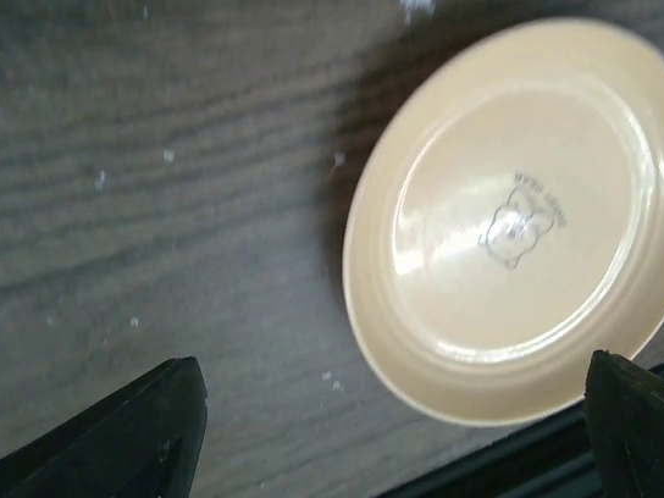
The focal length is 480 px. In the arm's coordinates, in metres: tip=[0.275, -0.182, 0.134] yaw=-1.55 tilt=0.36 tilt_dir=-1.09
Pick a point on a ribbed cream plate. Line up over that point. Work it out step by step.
Ribbed cream plate: pixel (529, 214)
Going straight down, the gripper lands at: (302, 213)
Offset right in the picture ≈ 0.115 m
Offset up in the picture ≈ -0.012 m
Picture right, in the arm's axes = (cos(yaw), sin(yaw)) = (cos(-1.55), sin(-1.55)) = (0.021, -1.000)
Picture up, in the arm's axes = (-sin(yaw), cos(yaw)) = (1.000, 0.021)
Move = offset right × picture right + offset up × picture up = 0.115 × (0.021, -1.000) + (-0.012) × (1.000, 0.021) = (-0.010, -0.115) m
Target = tip + move = (0.275, -0.182) + (-0.010, -0.115) = (0.265, -0.297) m
Length of the move = √((-0.010)² + (-0.115)²) = 0.115 m
Lined up to begin with (within 0.02 m)? 0.115 ≥ 0.02, so no
